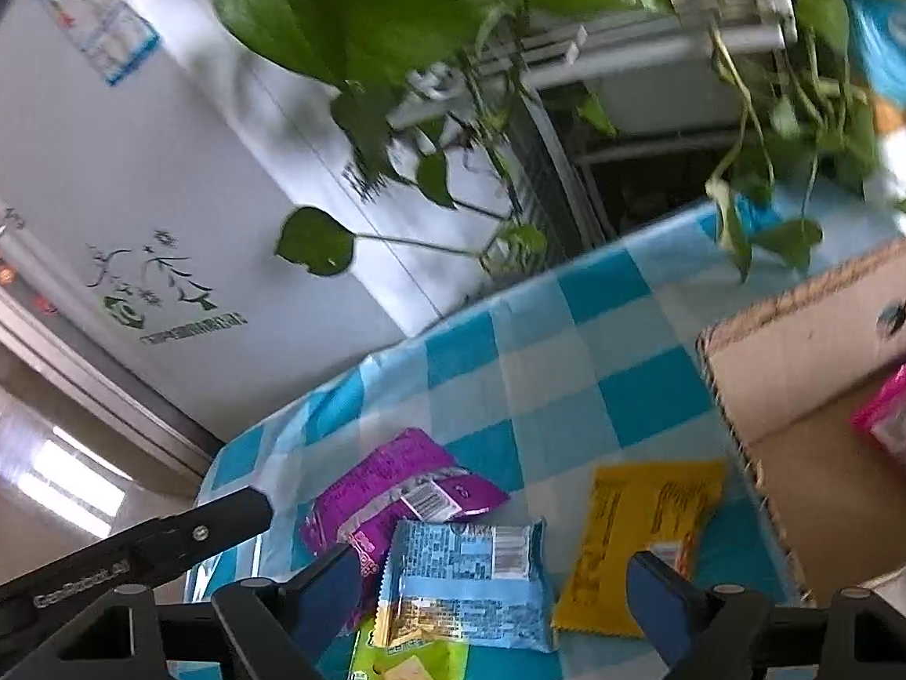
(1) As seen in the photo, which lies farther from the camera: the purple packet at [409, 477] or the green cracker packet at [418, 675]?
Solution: the purple packet
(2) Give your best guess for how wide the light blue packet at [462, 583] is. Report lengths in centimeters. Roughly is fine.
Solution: Somewhere near 8 centimeters.
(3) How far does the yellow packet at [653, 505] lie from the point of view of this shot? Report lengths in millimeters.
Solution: 258 millimeters.
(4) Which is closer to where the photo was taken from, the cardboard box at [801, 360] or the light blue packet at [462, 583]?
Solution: The cardboard box, I think.
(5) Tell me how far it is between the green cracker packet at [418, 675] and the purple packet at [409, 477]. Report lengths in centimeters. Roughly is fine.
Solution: The distance is about 11 centimeters.
